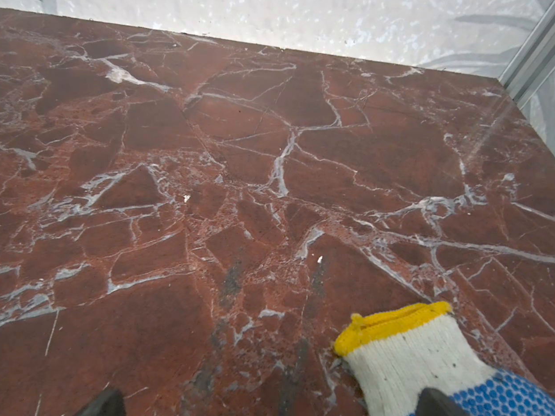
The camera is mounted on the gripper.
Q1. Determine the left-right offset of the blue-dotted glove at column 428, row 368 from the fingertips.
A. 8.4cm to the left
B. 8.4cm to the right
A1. B

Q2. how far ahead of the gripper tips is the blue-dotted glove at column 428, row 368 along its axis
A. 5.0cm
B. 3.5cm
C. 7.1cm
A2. A

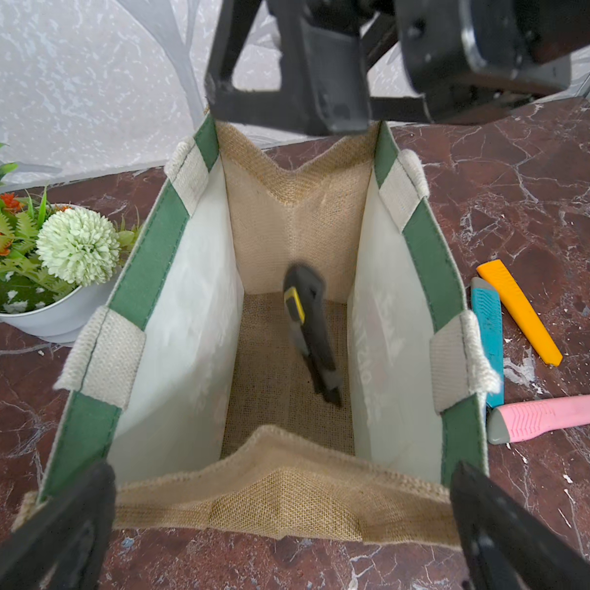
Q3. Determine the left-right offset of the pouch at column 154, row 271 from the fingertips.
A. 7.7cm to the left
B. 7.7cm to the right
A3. A

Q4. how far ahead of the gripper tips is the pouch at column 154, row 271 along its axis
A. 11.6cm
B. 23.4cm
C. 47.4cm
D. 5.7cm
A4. A

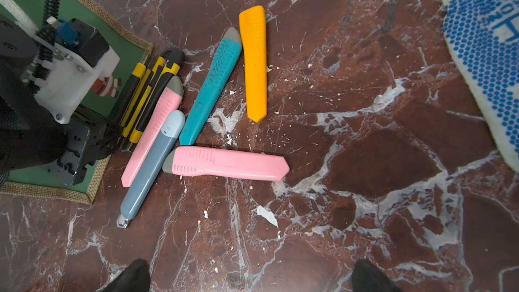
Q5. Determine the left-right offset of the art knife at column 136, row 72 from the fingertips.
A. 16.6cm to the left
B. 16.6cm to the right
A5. A

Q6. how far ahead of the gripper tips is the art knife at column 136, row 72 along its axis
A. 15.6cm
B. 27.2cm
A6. B

